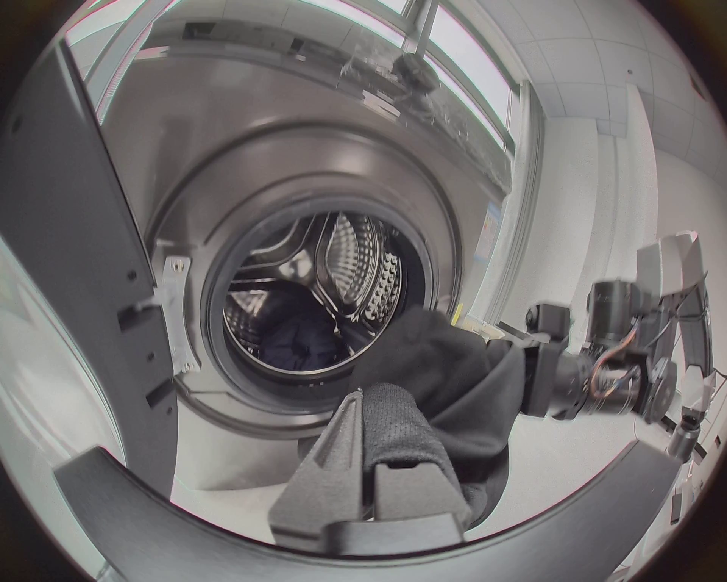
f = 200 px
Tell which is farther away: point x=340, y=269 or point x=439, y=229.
Point x=340, y=269.

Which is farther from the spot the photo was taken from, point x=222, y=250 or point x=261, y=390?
Point x=261, y=390.

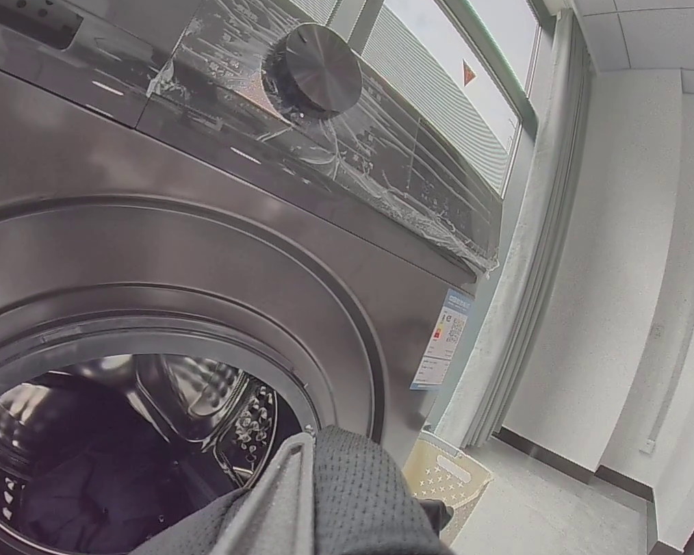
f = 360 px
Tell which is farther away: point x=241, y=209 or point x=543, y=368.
Point x=543, y=368.

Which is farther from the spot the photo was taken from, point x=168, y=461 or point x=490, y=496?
Point x=490, y=496.

